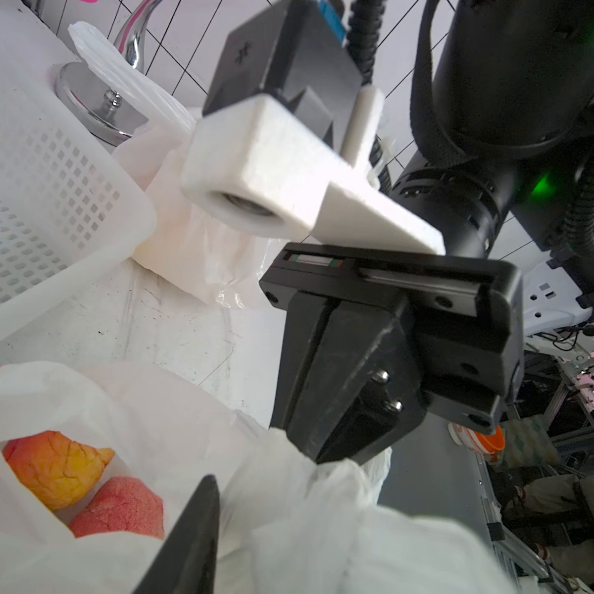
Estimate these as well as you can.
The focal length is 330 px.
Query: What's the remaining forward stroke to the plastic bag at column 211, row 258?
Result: Around 11.2 in
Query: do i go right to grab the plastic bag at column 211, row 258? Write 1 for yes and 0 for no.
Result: 0
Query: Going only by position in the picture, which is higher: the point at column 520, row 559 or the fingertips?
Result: The fingertips
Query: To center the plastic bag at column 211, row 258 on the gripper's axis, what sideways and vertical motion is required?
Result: 2.1 in left; 1.6 in down
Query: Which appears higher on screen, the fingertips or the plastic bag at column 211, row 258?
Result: The plastic bag at column 211, row 258
